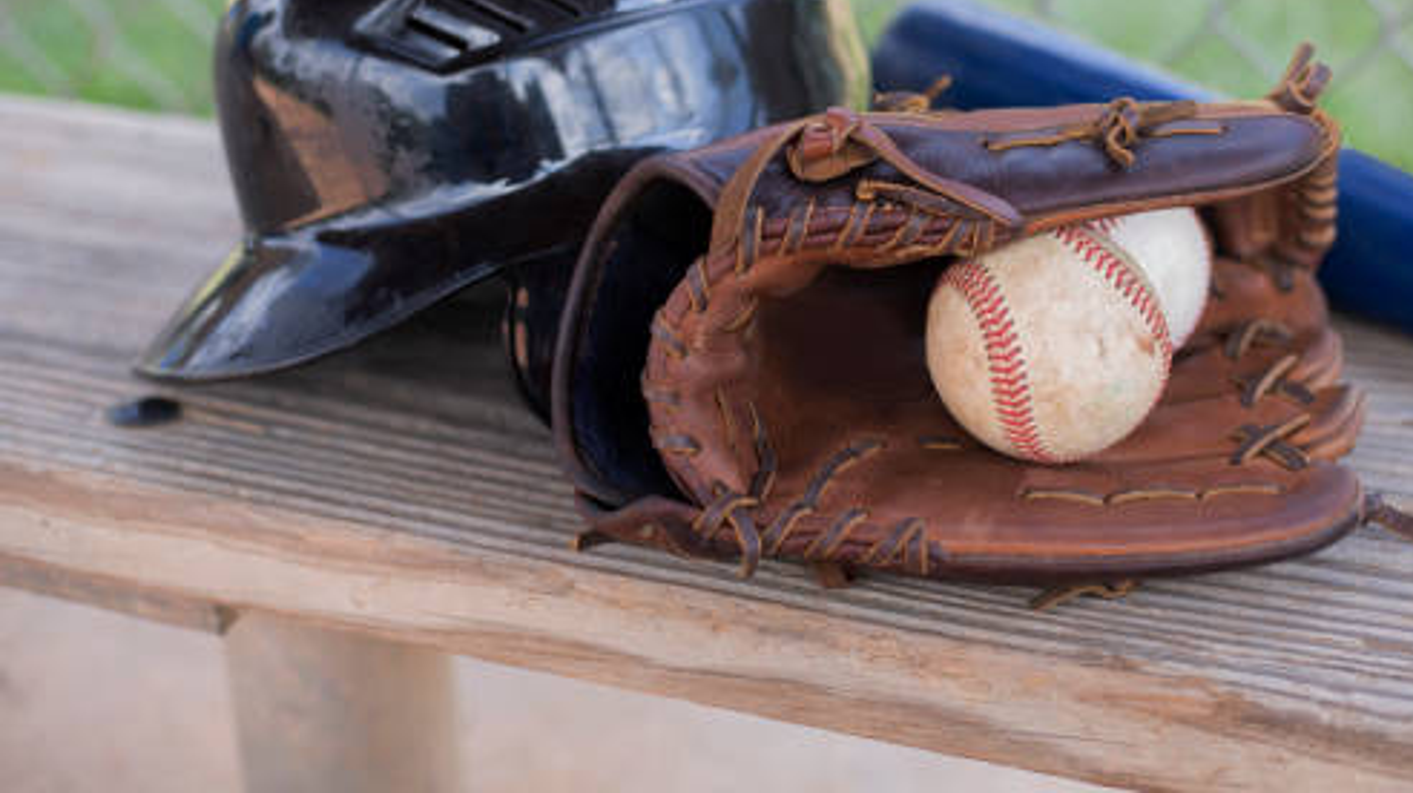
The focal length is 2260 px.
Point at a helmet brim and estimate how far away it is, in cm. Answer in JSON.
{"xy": [291, 305], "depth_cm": 76.4}
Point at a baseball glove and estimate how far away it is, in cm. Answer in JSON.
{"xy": [837, 377], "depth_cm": 73.3}
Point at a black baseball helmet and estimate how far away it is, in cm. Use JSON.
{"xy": [495, 76], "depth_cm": 74.3}
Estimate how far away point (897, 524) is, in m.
0.666
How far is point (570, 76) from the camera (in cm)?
74.4
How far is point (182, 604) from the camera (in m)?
0.753
